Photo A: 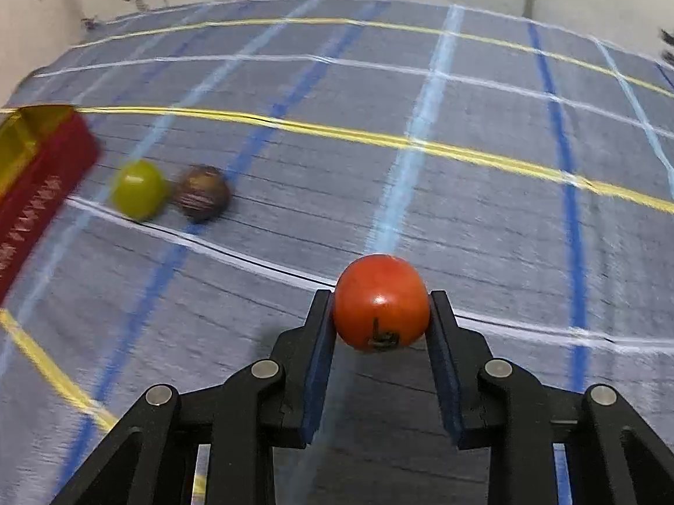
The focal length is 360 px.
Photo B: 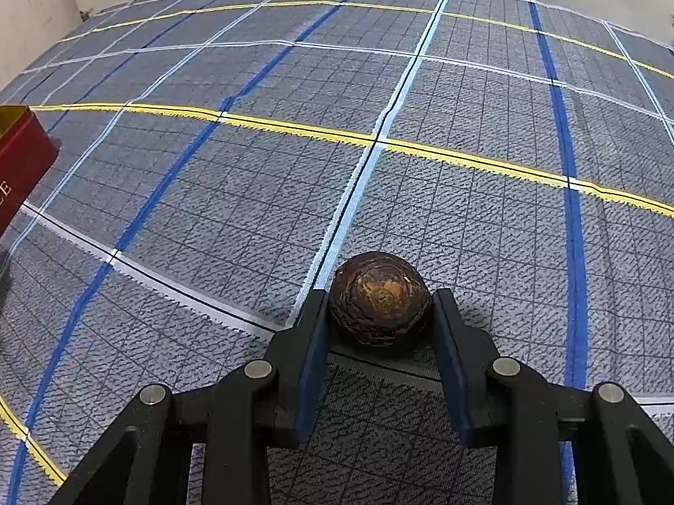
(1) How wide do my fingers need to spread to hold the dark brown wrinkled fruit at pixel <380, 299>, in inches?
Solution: It measures about 1.3 in.
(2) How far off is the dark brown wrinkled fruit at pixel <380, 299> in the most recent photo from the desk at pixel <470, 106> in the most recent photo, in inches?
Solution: About 5.8 in apart.
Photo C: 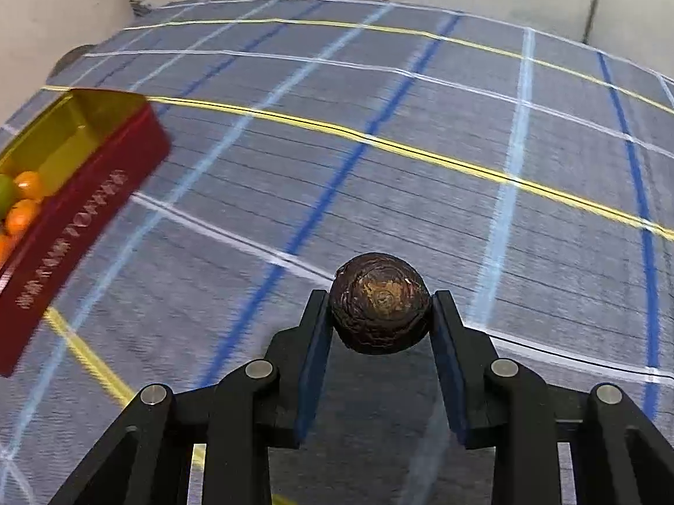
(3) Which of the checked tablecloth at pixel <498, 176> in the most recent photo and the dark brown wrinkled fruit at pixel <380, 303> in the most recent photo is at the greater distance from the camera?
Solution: It would be the checked tablecloth.
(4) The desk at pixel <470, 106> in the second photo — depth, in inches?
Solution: 8.2 in or so.
